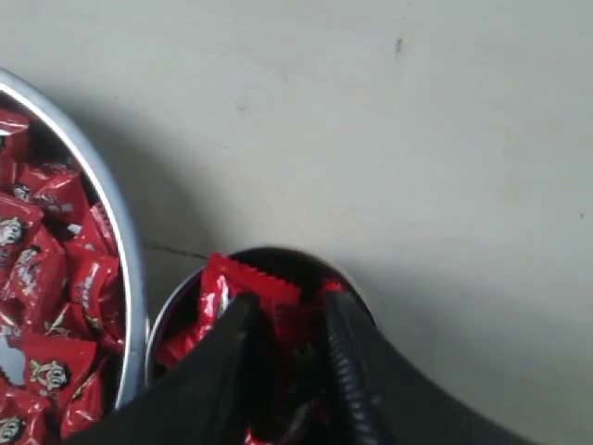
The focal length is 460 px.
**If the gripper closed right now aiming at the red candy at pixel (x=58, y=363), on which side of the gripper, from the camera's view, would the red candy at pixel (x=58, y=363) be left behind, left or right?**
Left.

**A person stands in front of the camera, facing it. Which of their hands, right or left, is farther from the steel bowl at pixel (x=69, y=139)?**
Left.

